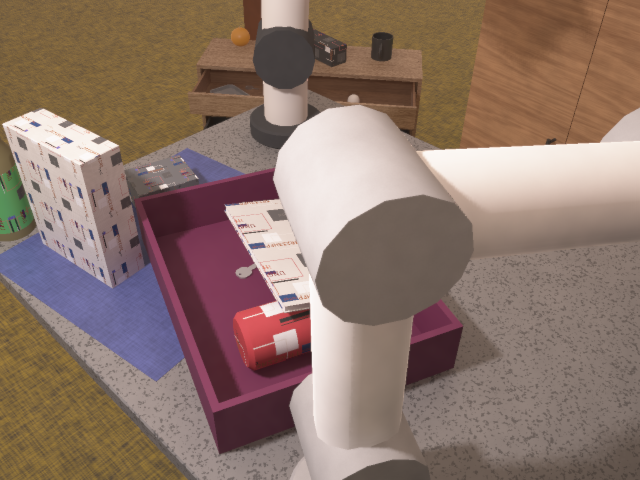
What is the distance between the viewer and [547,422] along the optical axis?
721 mm

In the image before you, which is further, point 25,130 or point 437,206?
point 25,130

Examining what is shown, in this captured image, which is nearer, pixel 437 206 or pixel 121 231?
pixel 437 206

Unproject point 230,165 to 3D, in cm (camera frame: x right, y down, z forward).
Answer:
(-16.0, -13.3, 112.9)

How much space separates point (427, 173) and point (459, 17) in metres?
4.056

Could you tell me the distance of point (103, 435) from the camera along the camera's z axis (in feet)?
5.415

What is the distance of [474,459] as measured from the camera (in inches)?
26.88

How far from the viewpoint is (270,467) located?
67.2 cm

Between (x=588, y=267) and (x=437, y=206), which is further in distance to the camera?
(x=588, y=267)

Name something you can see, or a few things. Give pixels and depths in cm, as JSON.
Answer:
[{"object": "box", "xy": [77, 194], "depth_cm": 79.4}]

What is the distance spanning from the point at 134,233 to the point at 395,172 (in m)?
0.602

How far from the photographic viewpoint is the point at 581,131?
5.061 ft

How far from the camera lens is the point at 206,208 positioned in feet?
3.176

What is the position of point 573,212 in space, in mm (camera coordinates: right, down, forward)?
(163, -18, 405)

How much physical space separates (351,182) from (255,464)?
1.425 feet

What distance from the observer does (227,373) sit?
76.3cm

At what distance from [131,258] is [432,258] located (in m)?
0.617

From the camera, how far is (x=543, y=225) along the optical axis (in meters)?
0.401
